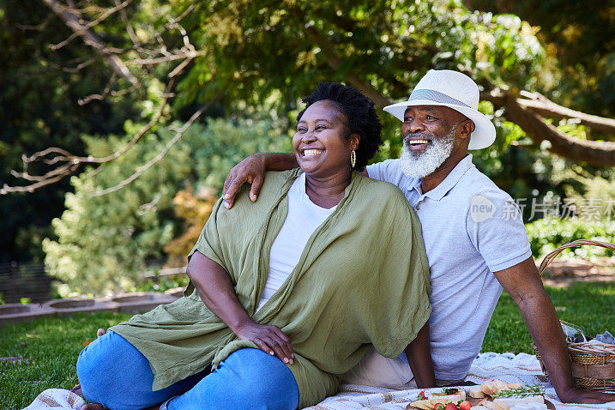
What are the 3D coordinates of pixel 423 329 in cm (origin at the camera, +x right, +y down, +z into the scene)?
(63, 68, 353)

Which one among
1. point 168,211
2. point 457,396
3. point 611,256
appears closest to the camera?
point 457,396

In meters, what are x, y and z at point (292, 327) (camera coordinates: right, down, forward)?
(-0.08, 0.64, 3.36)

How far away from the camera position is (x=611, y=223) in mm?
13061

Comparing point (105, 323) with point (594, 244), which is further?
point (105, 323)

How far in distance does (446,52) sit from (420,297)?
160 inches

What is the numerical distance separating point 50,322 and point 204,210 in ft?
24.9

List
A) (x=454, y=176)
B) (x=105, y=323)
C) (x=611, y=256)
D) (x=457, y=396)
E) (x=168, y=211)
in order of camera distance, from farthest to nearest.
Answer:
(x=168, y=211) → (x=611, y=256) → (x=105, y=323) → (x=454, y=176) → (x=457, y=396)

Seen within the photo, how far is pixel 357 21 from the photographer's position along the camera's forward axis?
7.66 metres

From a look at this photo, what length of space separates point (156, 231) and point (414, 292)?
1317cm

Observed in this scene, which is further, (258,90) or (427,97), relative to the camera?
(258,90)

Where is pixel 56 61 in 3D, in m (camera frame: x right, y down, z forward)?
(-6.95, -3.97, 18.00)

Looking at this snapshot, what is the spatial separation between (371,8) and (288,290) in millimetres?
5106

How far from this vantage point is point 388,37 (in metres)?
7.40

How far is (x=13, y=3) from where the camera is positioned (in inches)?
614

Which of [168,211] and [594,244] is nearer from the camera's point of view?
[594,244]

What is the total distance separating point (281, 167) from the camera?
4.03 metres

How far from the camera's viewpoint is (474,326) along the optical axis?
11.9 ft

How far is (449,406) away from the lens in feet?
9.90

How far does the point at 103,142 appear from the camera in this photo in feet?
55.5

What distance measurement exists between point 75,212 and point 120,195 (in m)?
1.17

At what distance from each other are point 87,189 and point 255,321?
13.2m

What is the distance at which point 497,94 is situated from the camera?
7030 millimetres
